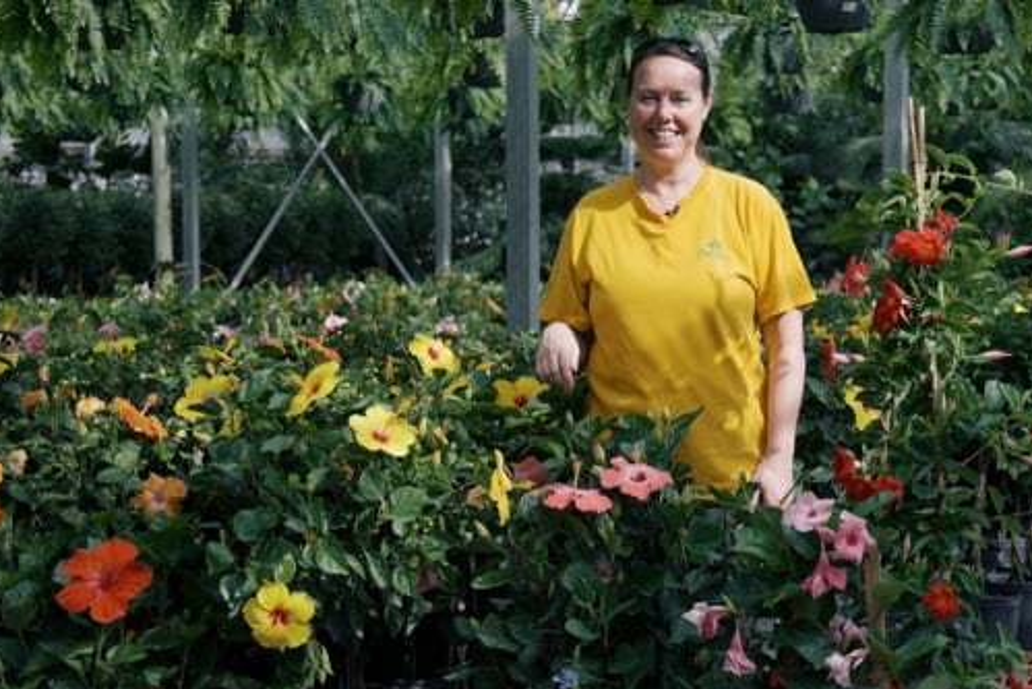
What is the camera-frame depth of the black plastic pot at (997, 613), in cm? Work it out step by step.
Edge pixels: (1009, 593), (1009, 639)
Real size across the view ≈ 12.8 cm
Size in pixels = 639 - 593 = 46 px
Focal length ≈ 1870 px
Distance = focal length × real size / size in pixels = 1870 × 12.8 / 46 = 520.3 cm
